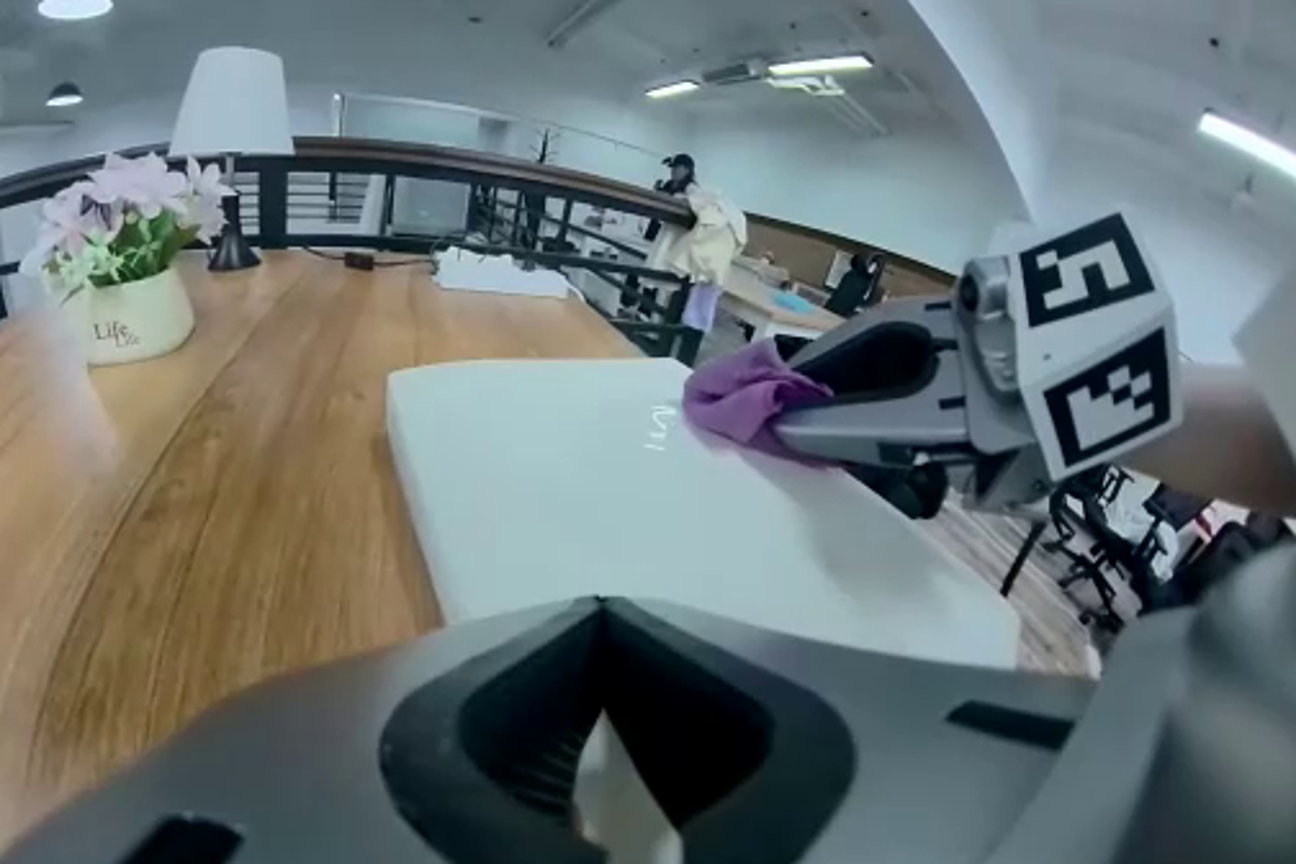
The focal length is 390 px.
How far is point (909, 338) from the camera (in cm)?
17.6
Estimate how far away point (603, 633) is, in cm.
9.7
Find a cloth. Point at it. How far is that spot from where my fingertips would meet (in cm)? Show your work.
Where the fingertips would meet: at (624, 583), depth ≈ 11.0 cm
Cloth: at (741, 394), depth ≈ 20.9 cm
Ahead = object depth − fingertip depth = 20.9 − 11.0 = 9.9 cm
Right of the fingertips ≈ 7.3 cm
Down from the fingertips ≈ -5.9 cm
Distance = √(ahead² + right² + down²) = √(9.9² + 7.3² + (-5.9)²) = 13.6 cm
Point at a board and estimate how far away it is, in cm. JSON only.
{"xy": [603, 489], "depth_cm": 16.4}
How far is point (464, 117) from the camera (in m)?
4.21
